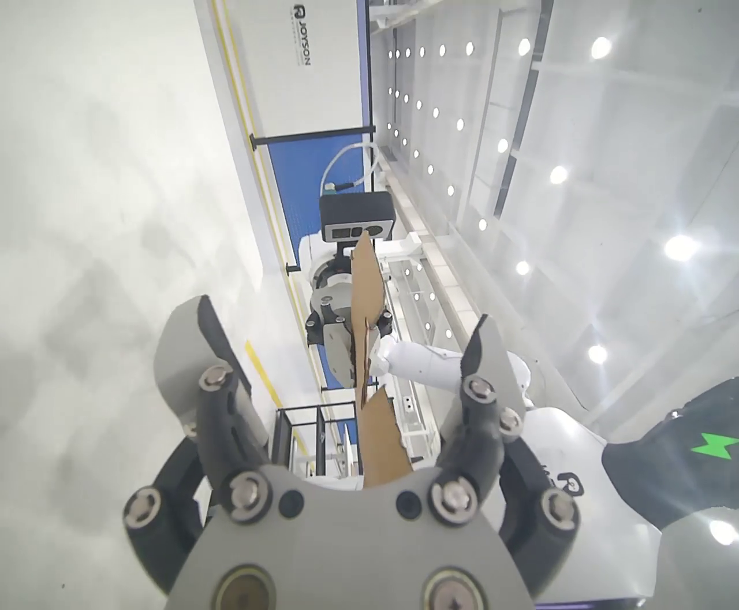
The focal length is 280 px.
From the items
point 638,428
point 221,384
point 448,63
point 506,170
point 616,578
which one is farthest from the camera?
point 448,63

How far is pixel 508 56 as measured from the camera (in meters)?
3.961

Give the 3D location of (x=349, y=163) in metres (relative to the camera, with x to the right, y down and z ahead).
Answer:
(-0.035, -1.477, 2.759)

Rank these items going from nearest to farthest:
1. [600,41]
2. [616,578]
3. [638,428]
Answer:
[616,578]
[600,41]
[638,428]

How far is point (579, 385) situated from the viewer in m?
4.000

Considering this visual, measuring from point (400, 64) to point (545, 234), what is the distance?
4.788 m

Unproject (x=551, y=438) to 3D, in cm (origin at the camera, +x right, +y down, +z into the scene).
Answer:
(30.7, 19.9, 41.3)

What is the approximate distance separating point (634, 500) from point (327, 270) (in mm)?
538

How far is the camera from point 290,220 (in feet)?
10.565

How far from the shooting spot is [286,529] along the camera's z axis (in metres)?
0.051

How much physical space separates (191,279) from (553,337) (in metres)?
5.250

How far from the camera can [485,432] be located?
74mm

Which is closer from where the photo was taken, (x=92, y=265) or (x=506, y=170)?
(x=92, y=265)

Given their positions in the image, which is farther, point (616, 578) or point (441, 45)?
point (441, 45)

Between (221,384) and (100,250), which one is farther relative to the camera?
(100,250)

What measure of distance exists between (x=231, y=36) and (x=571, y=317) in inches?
203.81

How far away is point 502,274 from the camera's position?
508.3 centimetres

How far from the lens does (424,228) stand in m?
6.583

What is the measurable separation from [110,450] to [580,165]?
194.23 inches

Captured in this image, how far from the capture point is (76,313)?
179 mm

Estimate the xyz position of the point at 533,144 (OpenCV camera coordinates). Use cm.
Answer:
(271.7, -248.9, 398.5)

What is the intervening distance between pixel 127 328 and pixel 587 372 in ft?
17.071

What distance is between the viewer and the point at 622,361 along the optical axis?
3.385 meters
